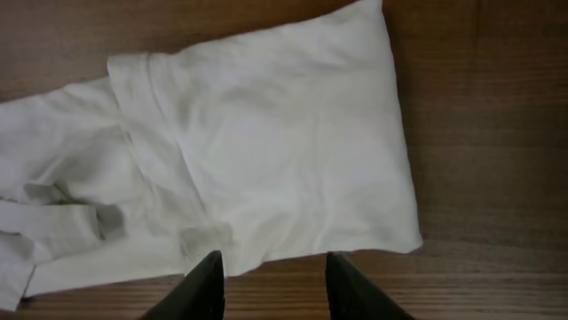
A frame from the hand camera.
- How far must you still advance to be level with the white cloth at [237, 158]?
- 12.0 centimeters
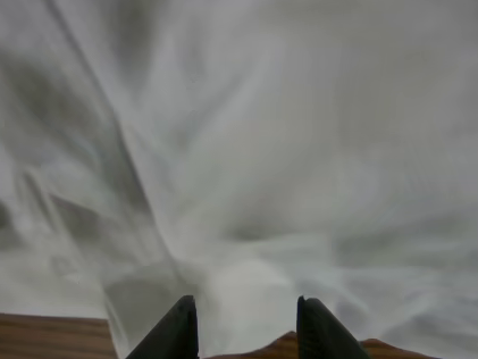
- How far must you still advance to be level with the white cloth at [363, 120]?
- 3.1 centimeters
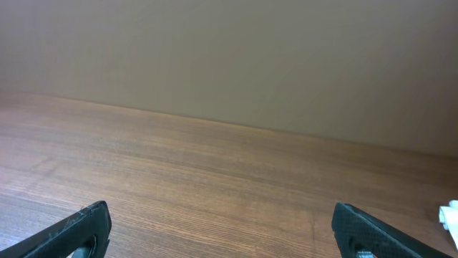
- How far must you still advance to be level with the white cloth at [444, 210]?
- 19.7 centimeters
